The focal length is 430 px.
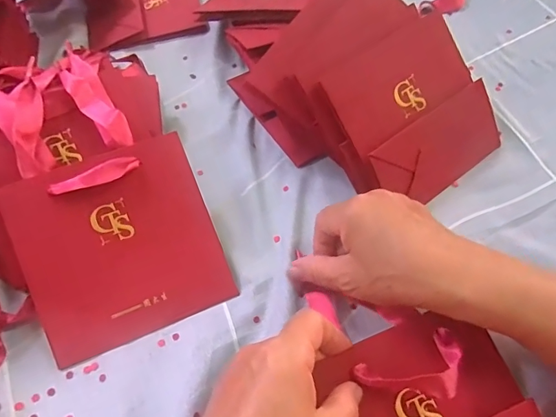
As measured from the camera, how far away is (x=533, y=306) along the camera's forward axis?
254 mm

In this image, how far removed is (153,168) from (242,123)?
0.407ft

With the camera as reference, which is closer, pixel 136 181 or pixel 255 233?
pixel 136 181

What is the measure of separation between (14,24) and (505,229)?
0.53 metres

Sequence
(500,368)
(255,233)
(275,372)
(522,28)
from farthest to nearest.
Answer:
1. (522,28)
2. (255,233)
3. (500,368)
4. (275,372)

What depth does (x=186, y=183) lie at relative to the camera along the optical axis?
1.140 ft

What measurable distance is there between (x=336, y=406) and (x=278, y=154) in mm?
237

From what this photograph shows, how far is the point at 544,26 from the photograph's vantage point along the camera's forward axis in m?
0.51

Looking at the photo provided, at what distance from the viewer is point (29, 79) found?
13.41 inches

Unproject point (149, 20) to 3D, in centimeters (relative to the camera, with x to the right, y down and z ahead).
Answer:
(-15.6, -22.9, 52.1)

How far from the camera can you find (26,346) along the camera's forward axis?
314 mm

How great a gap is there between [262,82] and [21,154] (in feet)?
0.64

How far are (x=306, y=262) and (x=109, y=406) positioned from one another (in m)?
0.17

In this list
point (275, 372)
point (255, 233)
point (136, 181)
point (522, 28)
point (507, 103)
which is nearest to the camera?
point (275, 372)

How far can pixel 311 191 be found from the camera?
1.276 ft

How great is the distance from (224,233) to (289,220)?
5.6cm

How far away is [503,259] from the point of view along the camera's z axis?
27.7cm

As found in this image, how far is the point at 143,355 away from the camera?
1.045 ft

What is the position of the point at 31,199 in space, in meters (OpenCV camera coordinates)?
(-0.180, -0.007, 0.315)

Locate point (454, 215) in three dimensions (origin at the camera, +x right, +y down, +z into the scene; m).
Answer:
(0.153, 0.006, 0.379)

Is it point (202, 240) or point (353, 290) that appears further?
point (202, 240)

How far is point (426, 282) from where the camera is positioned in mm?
263

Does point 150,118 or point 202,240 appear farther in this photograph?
point 150,118
